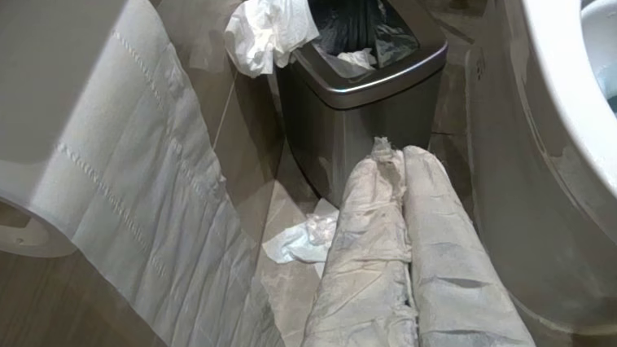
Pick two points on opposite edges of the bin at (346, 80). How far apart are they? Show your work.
Real size ~ 22.3 cm
Edges: (279, 93), (444, 62)
Size in the image = sqrt((444 - 279)**2 + (93 - 62)**2) = 168 px
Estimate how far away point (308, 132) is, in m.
0.73
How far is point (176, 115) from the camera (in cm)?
25.6
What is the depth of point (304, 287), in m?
0.81
